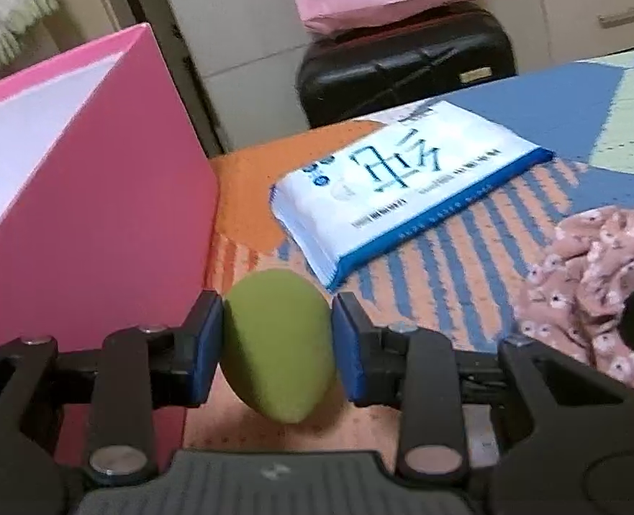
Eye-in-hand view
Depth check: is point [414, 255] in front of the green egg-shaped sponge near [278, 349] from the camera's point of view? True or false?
False
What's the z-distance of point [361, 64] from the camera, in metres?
Its depth is about 0.770 metres.
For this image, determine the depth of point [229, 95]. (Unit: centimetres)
The depth is 100.4 centimetres.
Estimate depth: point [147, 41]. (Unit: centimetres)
The camera is 24.3 centimetres from point [147, 41].
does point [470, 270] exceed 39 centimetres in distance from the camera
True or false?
False
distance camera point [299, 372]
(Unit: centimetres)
Roughly 15.4 centimetres.
